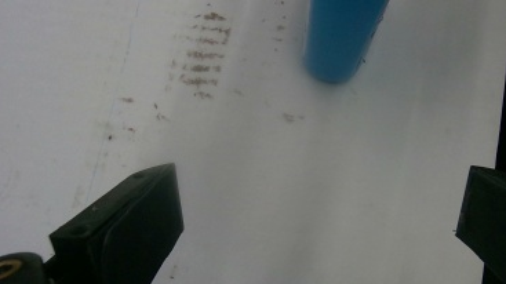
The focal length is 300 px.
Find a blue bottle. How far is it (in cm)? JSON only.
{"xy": [343, 19], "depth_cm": 16.3}
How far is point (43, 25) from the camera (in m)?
0.238
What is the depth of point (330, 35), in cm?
17.9
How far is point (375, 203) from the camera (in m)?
0.223
